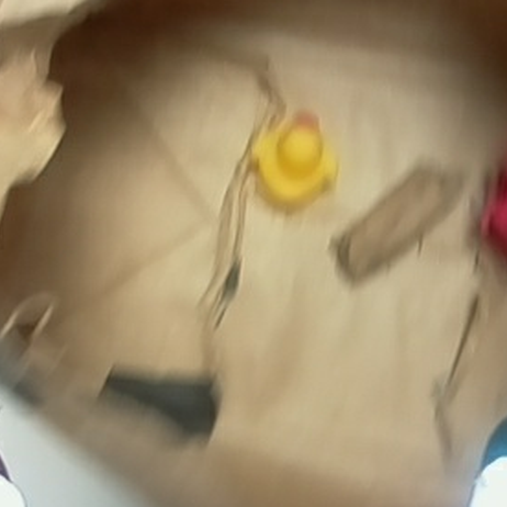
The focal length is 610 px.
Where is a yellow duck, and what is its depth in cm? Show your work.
Location: (296, 166)
Opposite edges: (260, 180), (329, 145)
Apparent size = √((329 - 260)² + (180 - 145)²) = 77 px
True size ≈ 3.1 cm
Distance from the camera = focal length · true size / apparent size = 610 · 3.1 / 77 = 24.6 cm
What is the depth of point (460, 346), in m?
0.251
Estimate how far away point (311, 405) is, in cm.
24.9
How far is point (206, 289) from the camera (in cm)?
25.3
